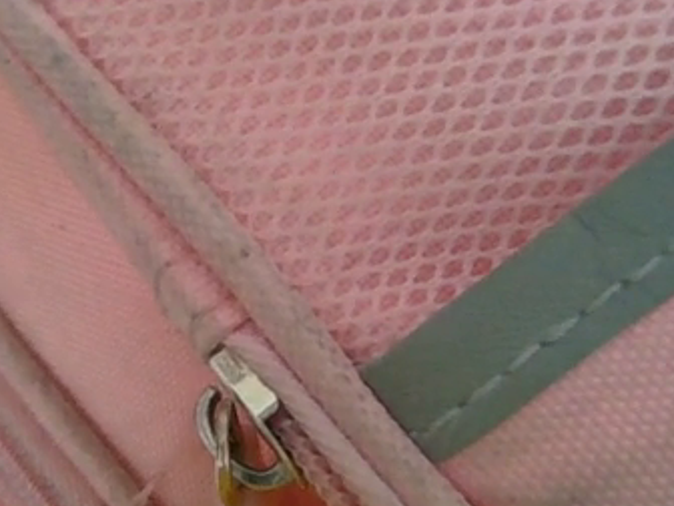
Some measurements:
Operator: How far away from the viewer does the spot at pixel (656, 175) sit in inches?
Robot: About 2.8 in
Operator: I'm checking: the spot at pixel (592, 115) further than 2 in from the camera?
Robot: Yes
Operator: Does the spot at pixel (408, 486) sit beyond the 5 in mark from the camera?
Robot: No
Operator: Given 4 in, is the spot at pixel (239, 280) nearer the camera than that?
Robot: Yes
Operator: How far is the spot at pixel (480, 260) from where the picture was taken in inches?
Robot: About 2.9 in
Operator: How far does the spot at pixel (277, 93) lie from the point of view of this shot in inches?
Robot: About 3.0 in
